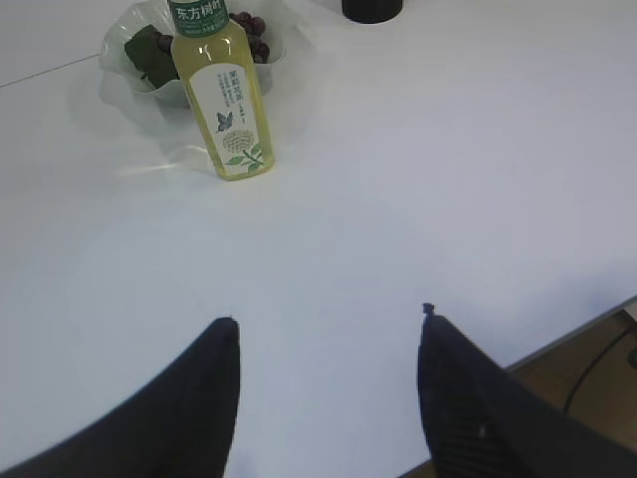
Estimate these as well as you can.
- Relative to where the hand is now, is the bottle at (211, 49) left or right?
= left
- Looking at this photo, what's the depth of the bottle at (211, 49), in mm? Number only.
= 374
